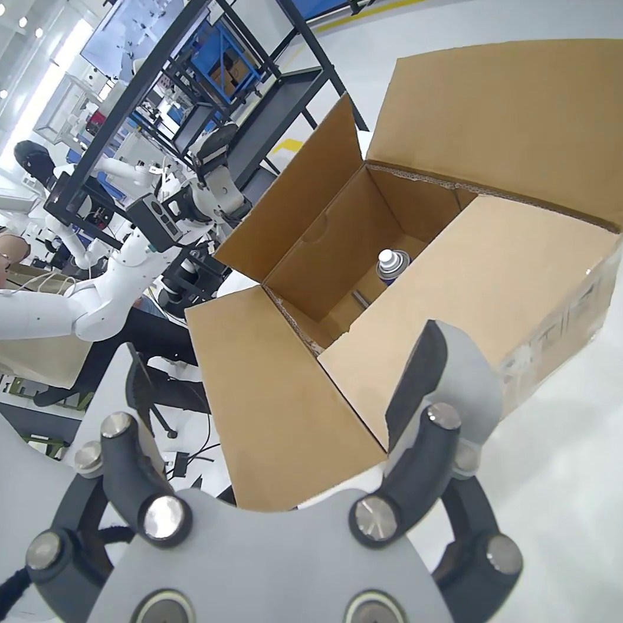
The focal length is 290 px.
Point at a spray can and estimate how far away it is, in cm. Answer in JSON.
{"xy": [392, 265], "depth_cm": 35.2}
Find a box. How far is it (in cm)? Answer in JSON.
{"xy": [505, 107], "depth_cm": 22.8}
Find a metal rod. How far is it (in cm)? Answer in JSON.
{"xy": [360, 296], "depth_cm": 48.9}
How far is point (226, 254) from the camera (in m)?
0.392
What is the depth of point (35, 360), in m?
0.761
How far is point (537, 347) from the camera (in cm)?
20.8
